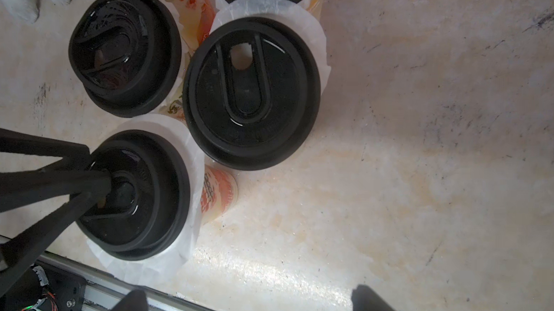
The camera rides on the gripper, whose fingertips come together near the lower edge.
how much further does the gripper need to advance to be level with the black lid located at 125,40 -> 0.138 m
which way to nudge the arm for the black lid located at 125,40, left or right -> left
